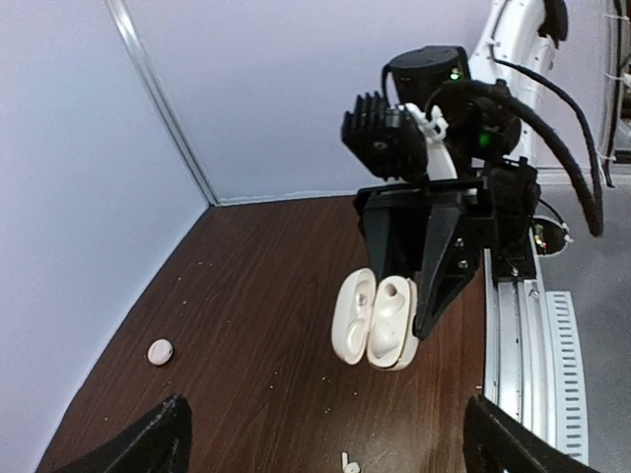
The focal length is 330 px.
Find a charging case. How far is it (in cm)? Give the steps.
Position in the image: (373, 317)
Opposite edges: (370, 363), (384, 279)
Size in pixels = √((384 - 370)² + (363 - 279)²) = 85 px
Physical size ≈ 4.9 cm
Distance = focal length · physical size / size in pixels = 330 · 4.9 / 85 = 19.0 cm
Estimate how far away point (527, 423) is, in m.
0.286
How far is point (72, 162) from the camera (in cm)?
55.1
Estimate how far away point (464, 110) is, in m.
0.252
